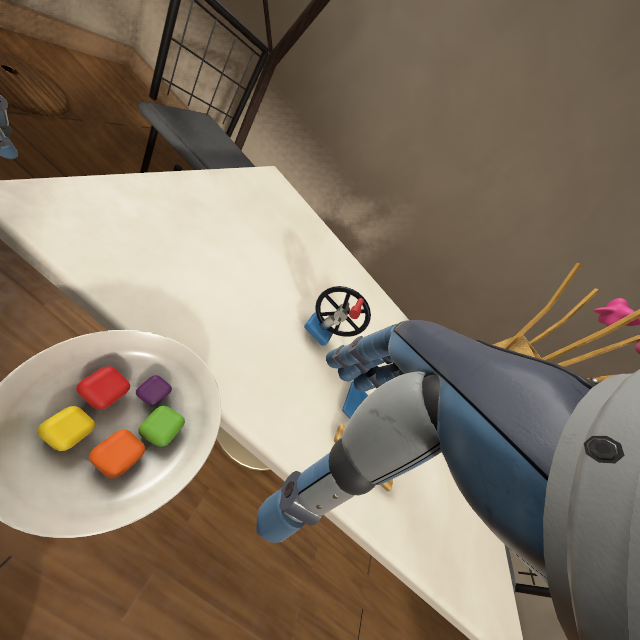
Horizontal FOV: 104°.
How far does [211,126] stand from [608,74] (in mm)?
2201

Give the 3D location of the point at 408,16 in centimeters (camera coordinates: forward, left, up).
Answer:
(144.9, -52.1, 178.8)

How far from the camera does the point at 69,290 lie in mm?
434

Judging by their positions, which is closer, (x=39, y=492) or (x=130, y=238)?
(x=39, y=492)

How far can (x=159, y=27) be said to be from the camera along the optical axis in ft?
6.27

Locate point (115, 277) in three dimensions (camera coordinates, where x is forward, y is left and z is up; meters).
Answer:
(0.479, 0.398, 0.083)

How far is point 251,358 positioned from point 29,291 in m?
1.08

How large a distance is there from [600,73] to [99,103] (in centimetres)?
303.9

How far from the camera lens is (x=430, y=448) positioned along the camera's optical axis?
0.232 ft

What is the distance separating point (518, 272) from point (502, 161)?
2.679 ft

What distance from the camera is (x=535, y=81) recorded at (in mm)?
1410

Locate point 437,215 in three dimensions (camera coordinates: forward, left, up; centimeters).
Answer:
(191.6, -91.6, 81.4)

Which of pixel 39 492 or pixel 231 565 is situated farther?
pixel 231 565

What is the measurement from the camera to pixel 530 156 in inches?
61.93

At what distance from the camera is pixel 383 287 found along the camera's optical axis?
237.9 cm

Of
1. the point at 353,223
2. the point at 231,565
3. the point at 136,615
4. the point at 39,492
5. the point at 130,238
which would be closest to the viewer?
the point at 39,492

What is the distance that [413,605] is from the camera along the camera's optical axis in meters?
1.41

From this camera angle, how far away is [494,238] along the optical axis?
1.86 meters

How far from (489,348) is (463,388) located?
0.02 meters

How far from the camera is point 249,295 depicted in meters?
0.68

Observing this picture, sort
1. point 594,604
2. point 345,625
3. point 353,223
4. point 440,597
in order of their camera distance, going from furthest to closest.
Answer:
point 353,223
point 345,625
point 440,597
point 594,604

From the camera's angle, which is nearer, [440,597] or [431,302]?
[440,597]

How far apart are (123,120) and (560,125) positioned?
2.86 metres
